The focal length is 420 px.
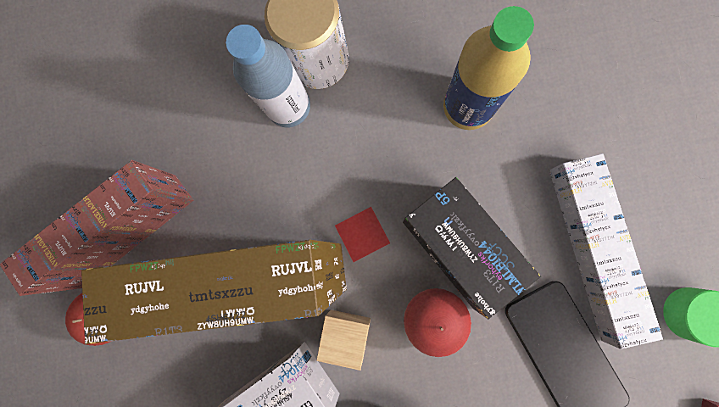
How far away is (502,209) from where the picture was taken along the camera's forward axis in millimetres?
485

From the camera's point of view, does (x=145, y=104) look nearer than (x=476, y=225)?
No

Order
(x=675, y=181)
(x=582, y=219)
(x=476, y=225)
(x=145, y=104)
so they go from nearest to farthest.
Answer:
1. (x=476, y=225)
2. (x=582, y=219)
3. (x=675, y=181)
4. (x=145, y=104)

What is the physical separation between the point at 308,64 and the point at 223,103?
13.9cm

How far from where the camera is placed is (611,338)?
0.436m

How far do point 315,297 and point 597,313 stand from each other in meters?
0.332

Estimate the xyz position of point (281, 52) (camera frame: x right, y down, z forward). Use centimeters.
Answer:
(-7.3, -14.1, 39.7)

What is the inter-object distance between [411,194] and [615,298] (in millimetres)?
234

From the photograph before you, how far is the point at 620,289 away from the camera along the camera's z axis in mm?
429

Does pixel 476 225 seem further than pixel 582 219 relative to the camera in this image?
No

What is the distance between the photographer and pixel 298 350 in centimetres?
44.4

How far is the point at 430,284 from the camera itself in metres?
0.482

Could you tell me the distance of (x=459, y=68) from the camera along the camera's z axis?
38.9cm

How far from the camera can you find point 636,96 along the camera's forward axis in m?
0.489

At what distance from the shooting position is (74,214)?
425 mm

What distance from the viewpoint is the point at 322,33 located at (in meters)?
0.407

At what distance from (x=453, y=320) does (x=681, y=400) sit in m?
0.269

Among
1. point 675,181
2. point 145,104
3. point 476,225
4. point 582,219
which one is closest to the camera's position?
point 476,225

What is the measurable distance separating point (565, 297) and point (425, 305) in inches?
6.42

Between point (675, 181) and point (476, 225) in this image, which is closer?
point (476, 225)

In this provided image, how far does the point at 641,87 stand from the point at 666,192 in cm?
12.3

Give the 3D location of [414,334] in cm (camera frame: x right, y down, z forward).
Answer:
(5.5, 13.1, 42.5)

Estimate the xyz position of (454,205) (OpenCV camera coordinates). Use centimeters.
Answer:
(9.3, 0.2, 41.6)
